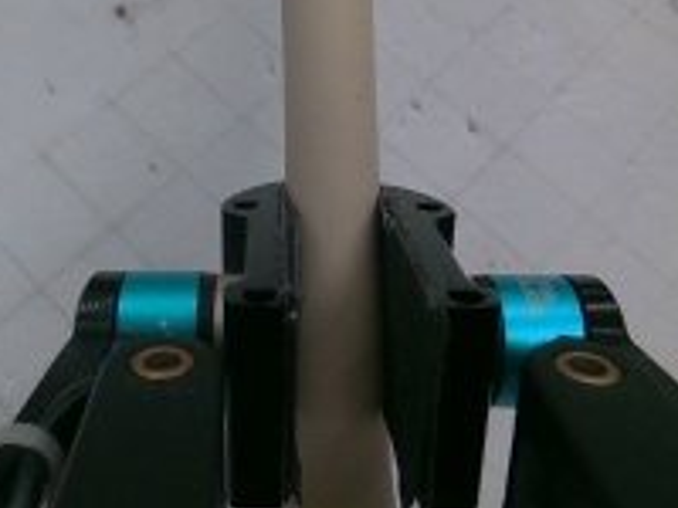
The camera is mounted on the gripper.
Comparing the point at column 252, row 320 with the point at column 62, row 89, the nearer to the camera is the point at column 252, row 320.
A straight line from the point at column 611, row 137 to the point at column 49, row 306 would be 134 mm long.
The camera depth at the point at column 49, row 306 is 142 mm.
The distance of the point at column 22, row 201 from the point at column 62, row 89 is about 29 mm.
The point at column 611, row 137 is at a depth of 182 mm.
Along the camera's viewing axis, the point at column 22, row 201 is 149 mm out.
The camera is separated from the point at column 86, row 194 by 153 mm.
